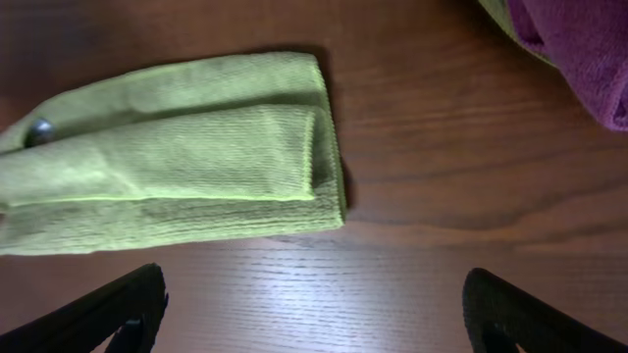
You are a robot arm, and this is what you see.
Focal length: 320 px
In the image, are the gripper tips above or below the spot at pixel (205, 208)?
The gripper tips appear below the spot at pixel (205, 208) in the image.
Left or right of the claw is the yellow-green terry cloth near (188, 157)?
Left, that's it.
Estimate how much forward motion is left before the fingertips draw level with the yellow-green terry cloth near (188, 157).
It's 130 millimetres.
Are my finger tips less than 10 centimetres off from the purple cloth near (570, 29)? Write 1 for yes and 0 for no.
0
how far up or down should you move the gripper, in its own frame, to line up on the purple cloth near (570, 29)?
Go 72 millimetres up.
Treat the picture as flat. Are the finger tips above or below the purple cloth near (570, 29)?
In the picture, the finger tips are below the purple cloth near (570, 29).
